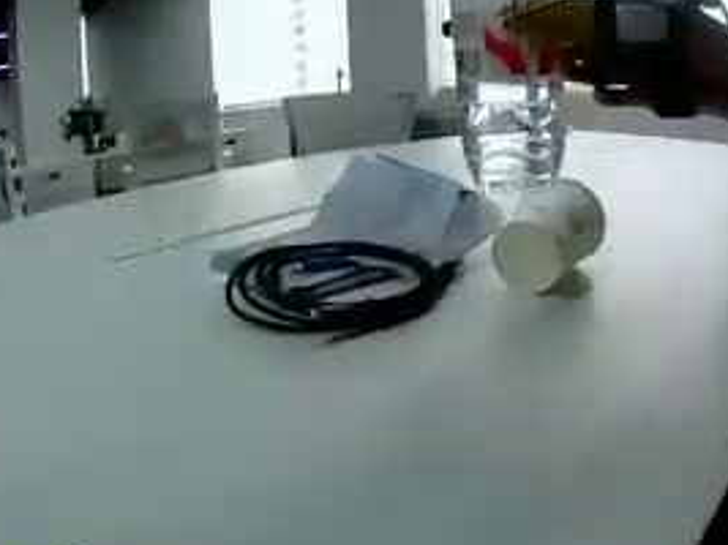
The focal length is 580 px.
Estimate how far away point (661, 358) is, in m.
0.295
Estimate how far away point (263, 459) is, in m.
0.224
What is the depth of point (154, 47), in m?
5.339
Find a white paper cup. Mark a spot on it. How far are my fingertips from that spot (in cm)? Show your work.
Where the fingertips would meet: at (424, 507), depth: about 12.4 cm
White paper cup: at (554, 230), depth: about 38.3 cm
Ahead = object depth - fingertip depth = 38.3 - 12.4 = 25.9 cm
Right of the fingertips: about 8.3 cm
Down from the fingertips: about -8.8 cm
Straight-line distance = sqrt(ahead^2 + right^2 + down^2) = sqrt(25.9^2 + 8.3^2 + (-8.8)^2) = 28.6 cm
